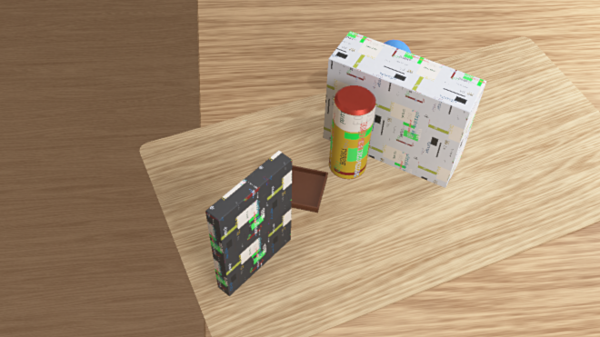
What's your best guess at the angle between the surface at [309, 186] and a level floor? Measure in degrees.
0°

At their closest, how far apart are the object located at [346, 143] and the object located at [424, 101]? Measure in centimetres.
0.5 centimetres

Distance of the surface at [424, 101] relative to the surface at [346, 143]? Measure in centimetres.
11.3 centimetres

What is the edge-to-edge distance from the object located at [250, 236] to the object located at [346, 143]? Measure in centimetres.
12.0 centimetres

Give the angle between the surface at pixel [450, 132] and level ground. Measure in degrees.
90°

